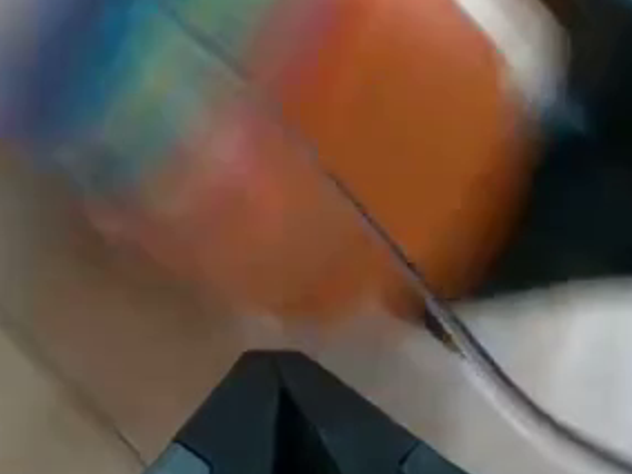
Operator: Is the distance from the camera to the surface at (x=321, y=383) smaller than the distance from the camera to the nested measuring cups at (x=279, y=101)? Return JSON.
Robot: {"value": true}
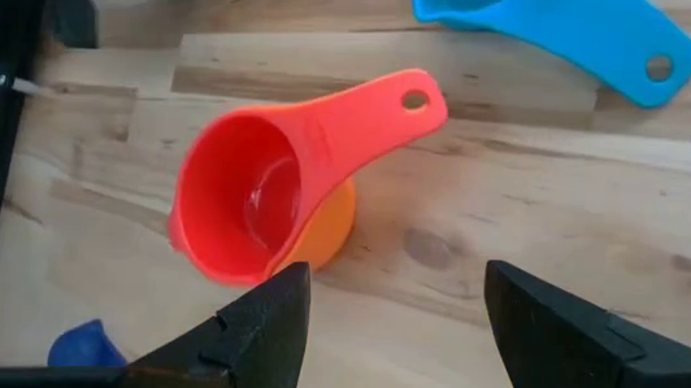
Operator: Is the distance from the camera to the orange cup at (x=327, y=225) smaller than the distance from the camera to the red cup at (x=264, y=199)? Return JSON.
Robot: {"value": true}
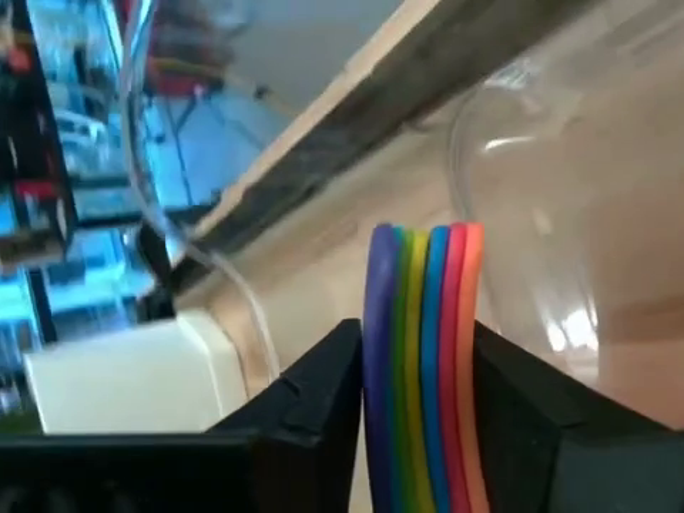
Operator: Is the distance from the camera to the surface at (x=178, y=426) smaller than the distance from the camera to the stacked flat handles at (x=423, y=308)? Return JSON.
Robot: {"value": false}
